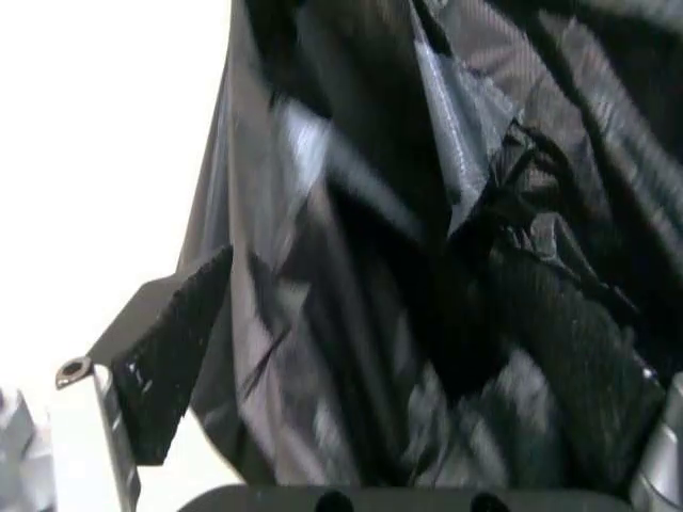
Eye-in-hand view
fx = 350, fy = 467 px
The camera is separated from the spot at <186, 110> by 188 millimetres.
The vector from the spot at <218, 32> to the spot at <100, 239> has a length of 109 millimetres.
The spot at <218, 32> has a depth from the camera of 183 millimetres.
